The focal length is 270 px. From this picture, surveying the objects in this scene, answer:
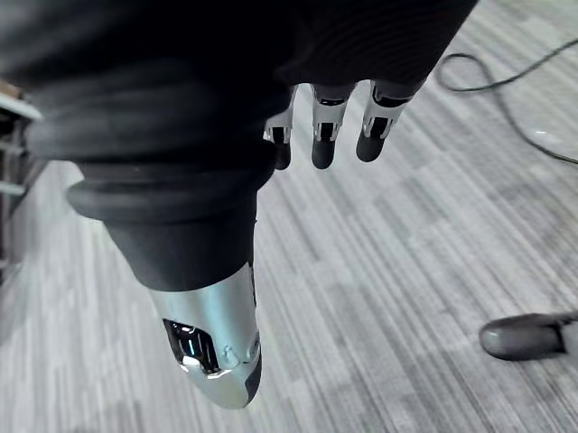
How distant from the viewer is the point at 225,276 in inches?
2.46

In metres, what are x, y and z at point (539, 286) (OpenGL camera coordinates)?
(0.460, -0.107, -0.487)

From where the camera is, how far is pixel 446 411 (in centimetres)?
49.5

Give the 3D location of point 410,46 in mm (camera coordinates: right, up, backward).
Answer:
(29, 41, -62)

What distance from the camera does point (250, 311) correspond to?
0.238 feet

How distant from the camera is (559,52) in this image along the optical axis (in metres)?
0.578

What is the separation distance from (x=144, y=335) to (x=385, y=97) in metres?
1.106

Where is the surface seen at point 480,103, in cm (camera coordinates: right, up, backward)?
(44.9, 28.0, -62.2)

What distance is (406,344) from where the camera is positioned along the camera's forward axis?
0.549 metres

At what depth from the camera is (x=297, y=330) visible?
2.221ft

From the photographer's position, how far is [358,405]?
564mm

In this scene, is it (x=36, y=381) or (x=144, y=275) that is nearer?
(x=144, y=275)

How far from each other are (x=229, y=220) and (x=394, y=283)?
1.973 ft

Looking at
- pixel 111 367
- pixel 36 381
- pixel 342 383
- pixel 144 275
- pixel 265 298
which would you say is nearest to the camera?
pixel 144 275

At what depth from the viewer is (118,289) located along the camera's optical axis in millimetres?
1140

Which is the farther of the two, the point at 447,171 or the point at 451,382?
the point at 447,171

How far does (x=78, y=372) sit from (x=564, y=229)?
166.8cm

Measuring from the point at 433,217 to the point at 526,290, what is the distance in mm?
203

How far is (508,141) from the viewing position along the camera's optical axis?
57.5 centimetres

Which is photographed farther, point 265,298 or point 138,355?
point 138,355

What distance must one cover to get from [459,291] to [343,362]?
0.908ft

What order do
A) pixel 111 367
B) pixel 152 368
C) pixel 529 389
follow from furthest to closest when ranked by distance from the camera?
pixel 111 367 > pixel 152 368 > pixel 529 389

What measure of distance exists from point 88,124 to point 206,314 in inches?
1.79
